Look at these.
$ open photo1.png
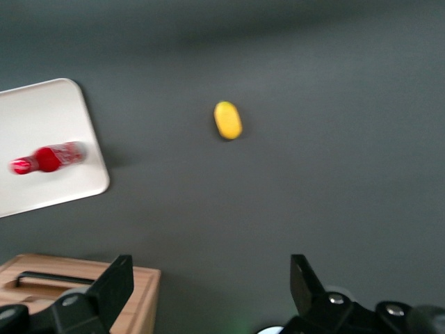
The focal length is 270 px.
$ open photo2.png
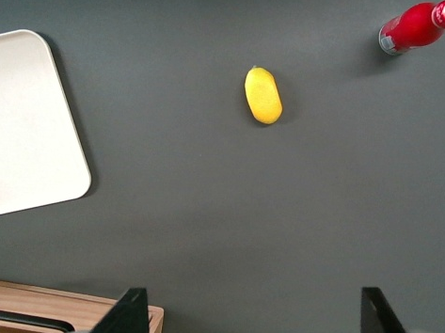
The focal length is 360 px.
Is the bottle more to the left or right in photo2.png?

right

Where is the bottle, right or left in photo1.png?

left

